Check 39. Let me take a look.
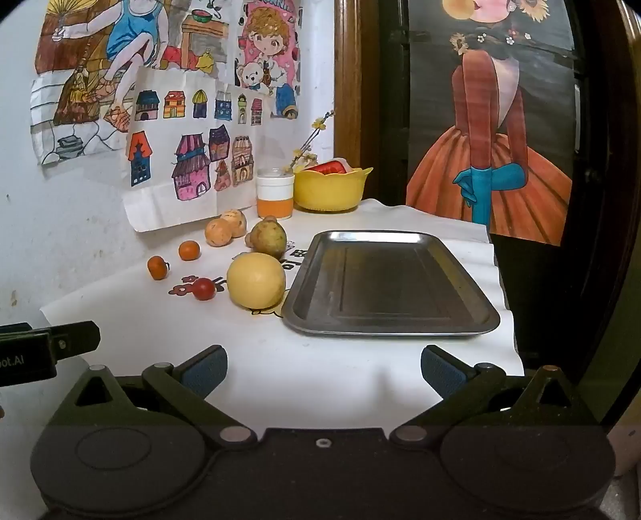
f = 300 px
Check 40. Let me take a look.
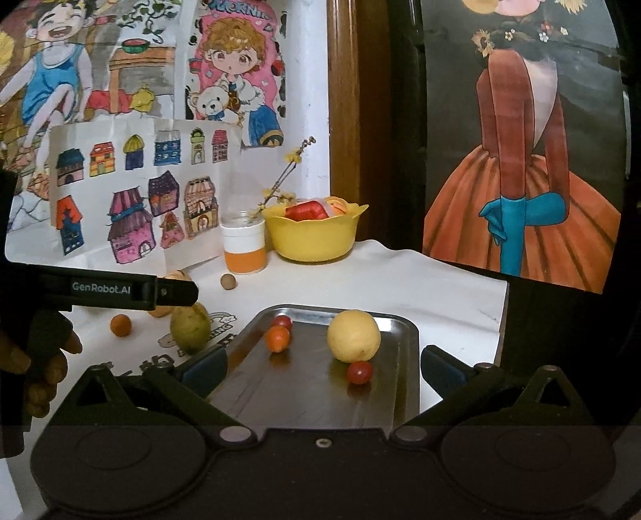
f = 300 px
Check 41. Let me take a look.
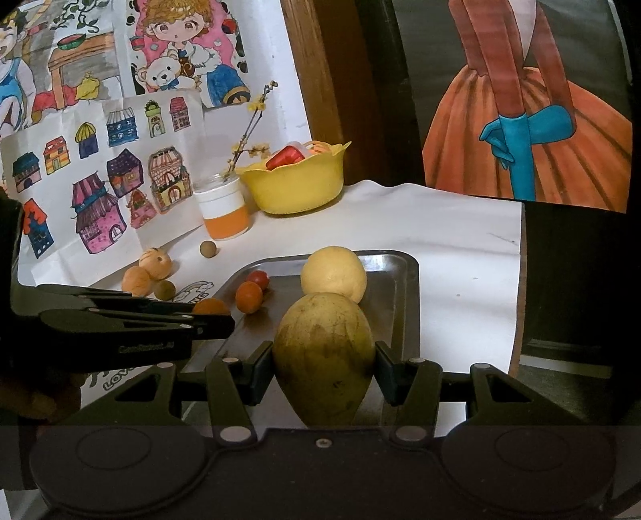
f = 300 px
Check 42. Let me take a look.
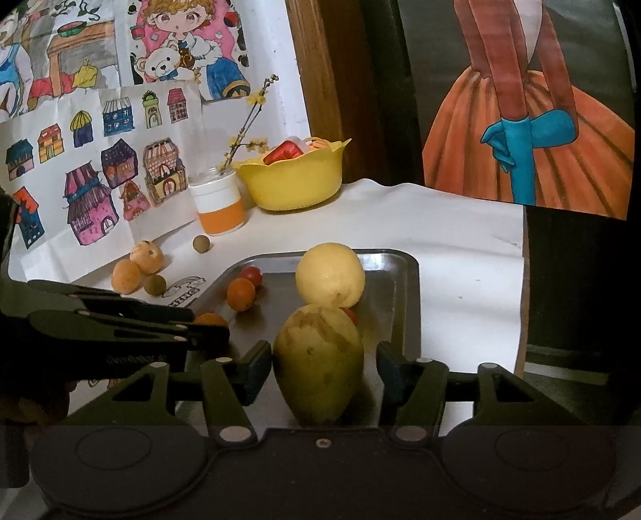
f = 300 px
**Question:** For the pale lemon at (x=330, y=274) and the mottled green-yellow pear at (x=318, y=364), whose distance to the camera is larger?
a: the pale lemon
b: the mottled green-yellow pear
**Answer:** a

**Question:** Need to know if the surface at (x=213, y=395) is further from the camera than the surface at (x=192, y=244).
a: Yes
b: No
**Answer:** b

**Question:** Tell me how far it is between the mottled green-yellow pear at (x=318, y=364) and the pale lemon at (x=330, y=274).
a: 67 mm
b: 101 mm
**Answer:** b

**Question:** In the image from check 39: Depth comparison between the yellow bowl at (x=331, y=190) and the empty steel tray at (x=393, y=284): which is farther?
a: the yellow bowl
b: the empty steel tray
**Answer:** a

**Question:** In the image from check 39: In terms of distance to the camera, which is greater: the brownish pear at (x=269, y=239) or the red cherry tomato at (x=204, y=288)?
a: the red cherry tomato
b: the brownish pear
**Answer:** b

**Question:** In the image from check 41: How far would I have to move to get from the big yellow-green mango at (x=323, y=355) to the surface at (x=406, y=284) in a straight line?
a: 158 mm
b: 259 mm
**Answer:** a

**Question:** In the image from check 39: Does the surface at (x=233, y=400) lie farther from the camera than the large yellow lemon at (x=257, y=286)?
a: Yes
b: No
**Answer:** b

